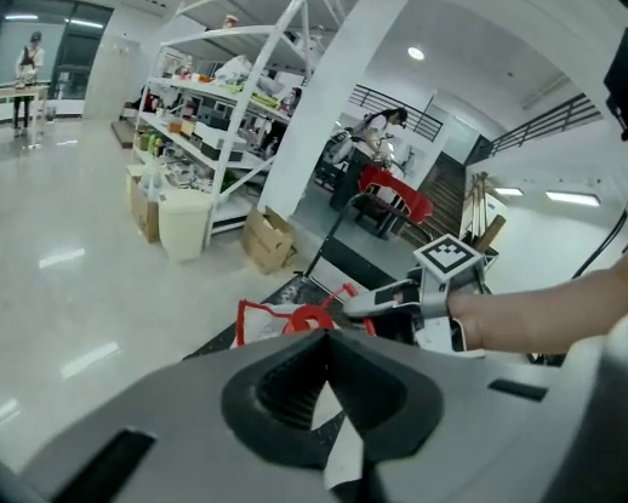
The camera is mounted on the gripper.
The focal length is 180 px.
Is it the spot at pixel column 365, row 93 or the spot at pixel column 321, row 113 that's farther from the camera?
Answer: the spot at pixel column 365, row 93
I need to know if the spot at pixel column 323, row 137 is closer than 300 centimetres to the camera.
Answer: yes
The spot at pixel column 335, row 255 is how far from the camera?
Answer: 103 centimetres
How far into the scene is the spot at pixel column 229, row 226, counting from the camera?
Answer: 140 centimetres
Which is farther from the spot the photo was taken from, the spot at pixel column 485, row 215 or the spot at pixel column 304, row 184?
Answer: the spot at pixel column 485, row 215
Based on this photo, what's the distance between the spot at pixel column 304, row 184 and the spot at pixel column 321, row 113?
Answer: 59 centimetres
